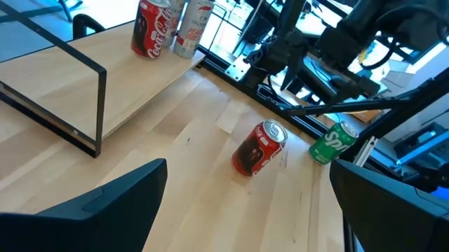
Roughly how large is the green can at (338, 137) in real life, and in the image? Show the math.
Physical size ~ 12.8 cm
Endpoints: (314, 159), (352, 126)
Apparent size = sqrt((352 - 314)**2 + (159 - 126)**2) = 50 px
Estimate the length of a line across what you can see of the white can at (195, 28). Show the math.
Physical size ~ 5.3 cm
Endpoints: (181, 23), (203, 31)
Apparent size = sqrt((203 - 181)**2 + (31 - 23)**2) = 23 px
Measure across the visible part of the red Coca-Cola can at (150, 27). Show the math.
Physical size ~ 6.5 cm
Endpoints: (135, 24), (166, 30)
Apparent size = sqrt((166 - 135)**2 + (30 - 24)**2) = 32 px
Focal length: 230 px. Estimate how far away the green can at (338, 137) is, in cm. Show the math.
Distance = focal length * physical size / apparent size = 230 * 12.8 / 50 = 58.9 cm
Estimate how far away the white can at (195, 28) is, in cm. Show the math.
Distance = focal length * physical size / apparent size = 230 * 5.3 / 23 = 53.0 cm
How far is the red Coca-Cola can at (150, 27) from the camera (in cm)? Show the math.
Distance = focal length * physical size / apparent size = 230 * 6.5 / 32 = 46.7 cm
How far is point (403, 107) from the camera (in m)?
0.559
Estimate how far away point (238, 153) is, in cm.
46.9
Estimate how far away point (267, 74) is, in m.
0.650
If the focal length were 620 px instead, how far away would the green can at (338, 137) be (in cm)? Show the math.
Distance = focal length * physical size / apparent size = 620 * 12.8 / 50 = 158.7 cm
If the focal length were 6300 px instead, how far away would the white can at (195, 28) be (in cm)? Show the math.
Distance = focal length * physical size / apparent size = 6300 * 5.3 / 23 = 1451.7 cm
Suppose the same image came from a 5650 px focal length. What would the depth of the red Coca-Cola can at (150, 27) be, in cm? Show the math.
Distance = focal length * physical size / apparent size = 5650 * 6.5 / 32 = 1147.7 cm
